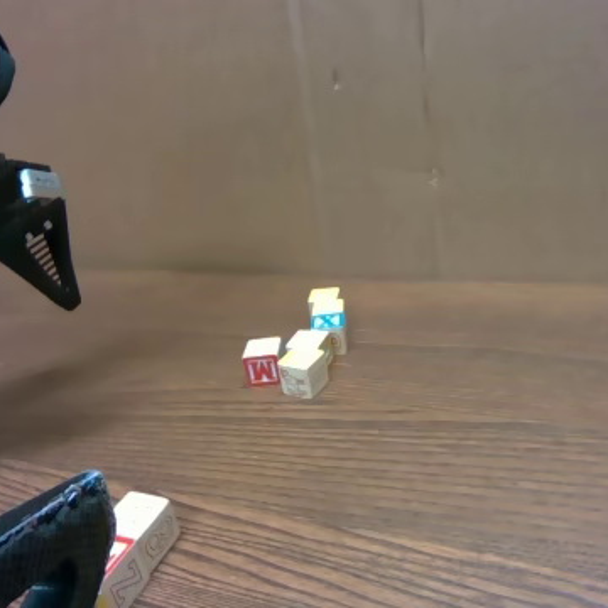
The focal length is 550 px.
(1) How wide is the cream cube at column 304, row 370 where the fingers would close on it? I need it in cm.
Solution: 3.8cm
